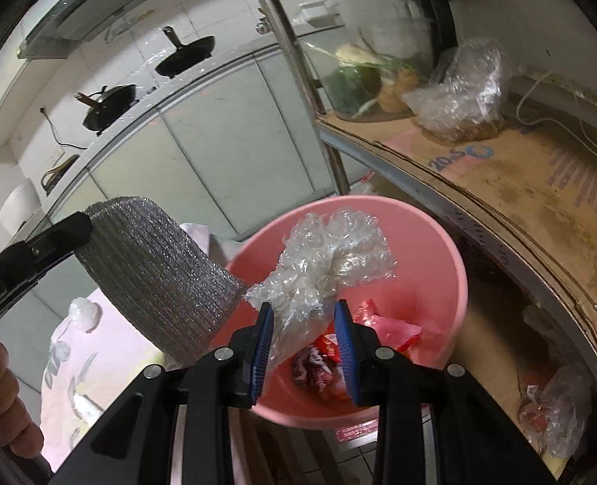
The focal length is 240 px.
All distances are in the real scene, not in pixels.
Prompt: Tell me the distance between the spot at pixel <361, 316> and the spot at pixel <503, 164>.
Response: 10.4 in

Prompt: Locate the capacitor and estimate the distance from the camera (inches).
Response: Capacitor not visible

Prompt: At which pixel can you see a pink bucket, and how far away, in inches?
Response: <441, 285>, 7.1 in

